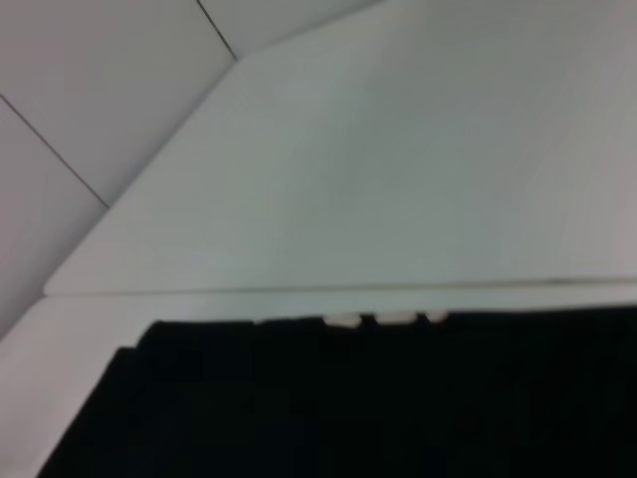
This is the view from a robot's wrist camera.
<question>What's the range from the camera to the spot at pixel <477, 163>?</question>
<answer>Approx. 52.9 cm.</answer>
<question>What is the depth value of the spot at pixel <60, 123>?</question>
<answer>Approx. 89.8 cm.</answer>
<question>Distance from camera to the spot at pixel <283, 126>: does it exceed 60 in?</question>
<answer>Nope.</answer>
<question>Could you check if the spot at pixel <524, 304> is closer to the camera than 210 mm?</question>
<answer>Nope.</answer>
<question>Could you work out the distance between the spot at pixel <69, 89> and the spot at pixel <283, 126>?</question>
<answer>Approx. 34.6 cm.</answer>
